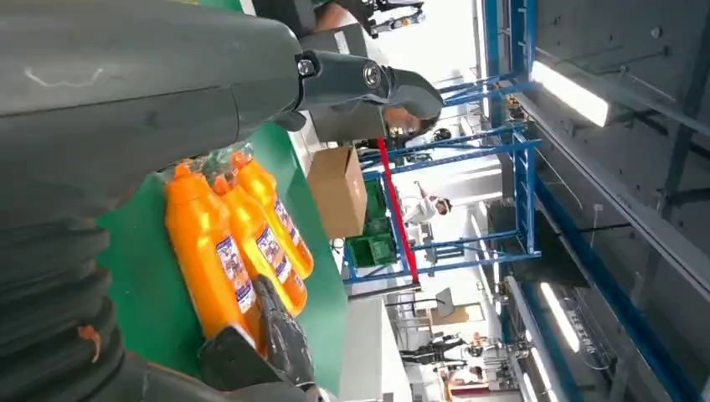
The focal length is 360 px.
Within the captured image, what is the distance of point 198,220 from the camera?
40.2 cm

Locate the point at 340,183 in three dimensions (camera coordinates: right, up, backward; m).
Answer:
(-0.053, 0.051, -0.969)

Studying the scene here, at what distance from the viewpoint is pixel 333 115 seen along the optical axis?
3.699 feet

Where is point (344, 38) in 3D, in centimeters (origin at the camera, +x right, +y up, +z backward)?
(-4.2, 44.5, -96.4)

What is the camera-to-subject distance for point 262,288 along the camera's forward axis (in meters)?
0.462

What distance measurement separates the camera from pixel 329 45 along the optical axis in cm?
98.2

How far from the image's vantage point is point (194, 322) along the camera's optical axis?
1.423 feet

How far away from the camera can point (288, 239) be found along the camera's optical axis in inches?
24.40

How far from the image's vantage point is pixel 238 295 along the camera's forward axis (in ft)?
1.378

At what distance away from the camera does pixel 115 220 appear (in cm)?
35.4

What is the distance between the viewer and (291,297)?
58.3 centimetres
